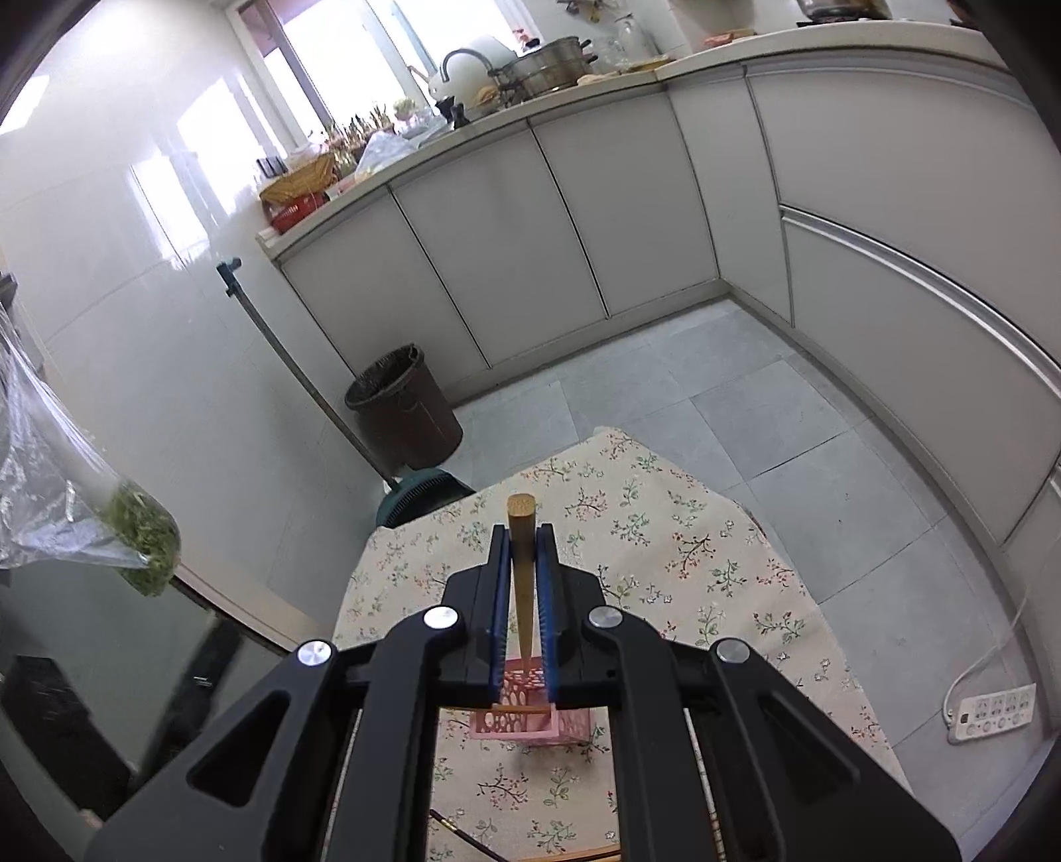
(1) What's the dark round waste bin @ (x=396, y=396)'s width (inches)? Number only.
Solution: 9
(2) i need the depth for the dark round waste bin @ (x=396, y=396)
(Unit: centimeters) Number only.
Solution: 101
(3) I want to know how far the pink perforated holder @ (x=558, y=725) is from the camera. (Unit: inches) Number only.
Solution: 10
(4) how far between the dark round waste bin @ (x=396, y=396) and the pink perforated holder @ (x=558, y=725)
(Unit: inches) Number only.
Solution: 35
